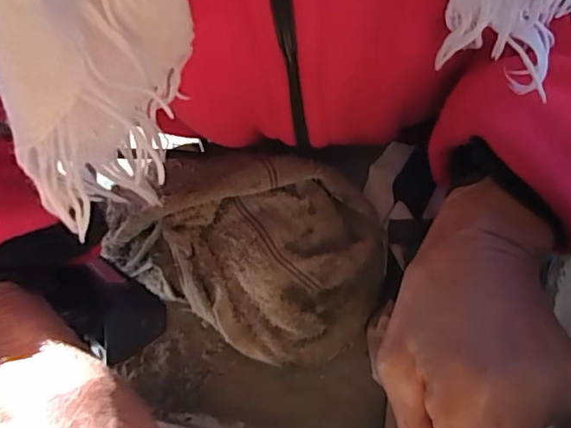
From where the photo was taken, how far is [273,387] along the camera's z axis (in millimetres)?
306

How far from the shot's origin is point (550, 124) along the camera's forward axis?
0.216 metres

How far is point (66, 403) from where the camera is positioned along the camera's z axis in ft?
0.619

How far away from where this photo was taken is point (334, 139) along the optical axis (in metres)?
0.289

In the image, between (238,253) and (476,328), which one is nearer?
(476,328)

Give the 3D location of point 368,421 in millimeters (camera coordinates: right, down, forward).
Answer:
(47, 114, 288)

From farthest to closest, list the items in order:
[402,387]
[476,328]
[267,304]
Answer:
[267,304] → [402,387] → [476,328]

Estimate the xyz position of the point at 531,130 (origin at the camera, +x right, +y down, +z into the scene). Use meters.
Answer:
(0.105, -0.036, 0.216)

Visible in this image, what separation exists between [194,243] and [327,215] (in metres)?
0.075

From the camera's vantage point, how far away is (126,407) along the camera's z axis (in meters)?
0.194

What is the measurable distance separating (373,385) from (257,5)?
0.682 feet

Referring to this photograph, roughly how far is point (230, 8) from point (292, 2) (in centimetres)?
2.2

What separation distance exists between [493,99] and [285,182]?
0.395 feet

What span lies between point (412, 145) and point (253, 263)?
0.470 ft

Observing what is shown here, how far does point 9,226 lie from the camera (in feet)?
0.716

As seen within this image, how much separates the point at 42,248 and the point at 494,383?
18.7 cm

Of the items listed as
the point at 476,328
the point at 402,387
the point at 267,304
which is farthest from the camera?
the point at 267,304

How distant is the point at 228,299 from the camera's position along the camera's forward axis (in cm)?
29.7

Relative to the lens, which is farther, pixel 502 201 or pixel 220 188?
pixel 220 188

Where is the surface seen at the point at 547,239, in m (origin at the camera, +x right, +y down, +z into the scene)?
(0.118, 0.011, 0.225)

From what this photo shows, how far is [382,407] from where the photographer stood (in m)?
0.290

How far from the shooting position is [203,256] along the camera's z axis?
30.7 cm

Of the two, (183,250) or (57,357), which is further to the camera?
(183,250)
